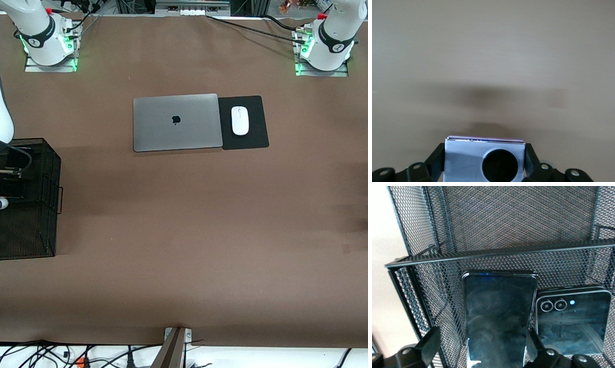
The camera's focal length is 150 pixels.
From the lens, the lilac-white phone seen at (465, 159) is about 13.2 cm away.
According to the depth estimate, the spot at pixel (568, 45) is 21.0 cm from the camera.
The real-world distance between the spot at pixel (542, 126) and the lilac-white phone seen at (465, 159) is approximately 13.6 cm.
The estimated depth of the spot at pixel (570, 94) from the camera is 21.8 cm.
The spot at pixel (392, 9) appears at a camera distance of 20.6 cm.
